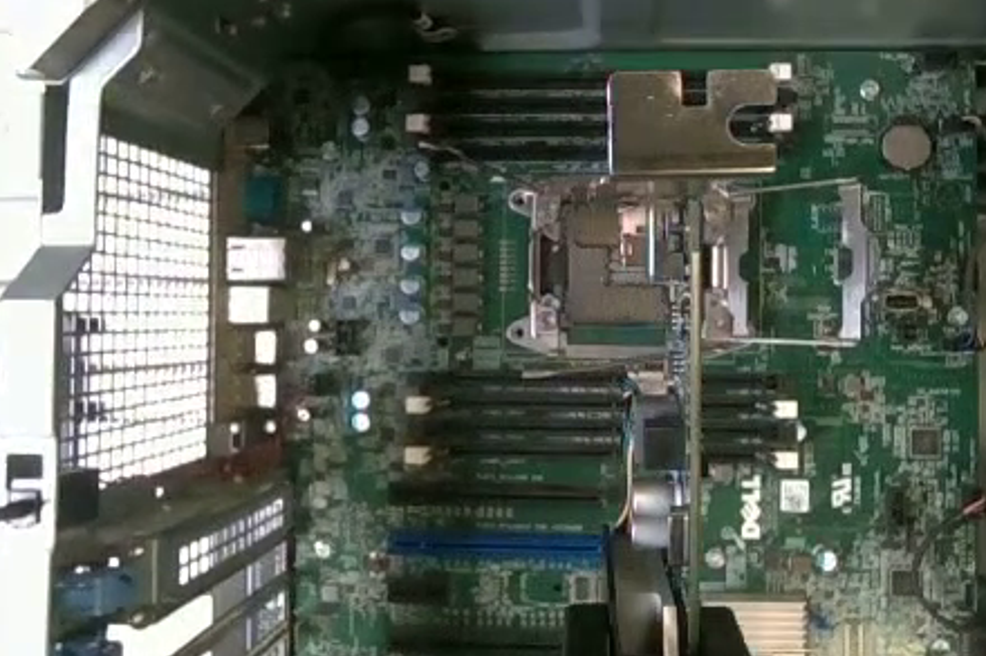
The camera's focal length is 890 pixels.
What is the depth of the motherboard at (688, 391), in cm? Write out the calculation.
Actual size ≈ 28.9 cm
Endpoints: (278, 391), (975, 391)
Size in pixels = 975 - 278 = 697 px
Depth = focal length × actual size / size in pixels = 890 × 28.9 / 697 = 36.9 cm
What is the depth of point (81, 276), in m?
0.24
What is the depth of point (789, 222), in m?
0.37
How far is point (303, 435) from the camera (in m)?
0.37
